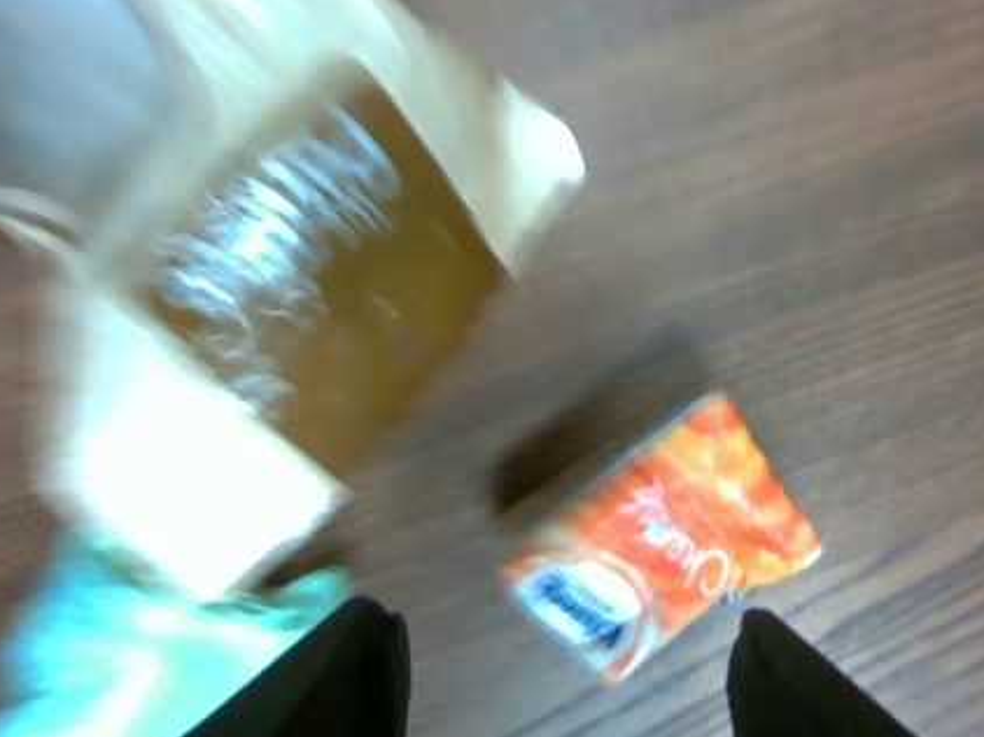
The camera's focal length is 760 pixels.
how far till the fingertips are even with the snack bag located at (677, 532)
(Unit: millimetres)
About 85 millimetres
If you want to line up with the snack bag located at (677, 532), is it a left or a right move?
Right
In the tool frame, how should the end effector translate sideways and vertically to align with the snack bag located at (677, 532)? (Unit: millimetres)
30 millimetres to the right / 48 millimetres down
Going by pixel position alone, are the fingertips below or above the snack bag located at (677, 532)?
Below
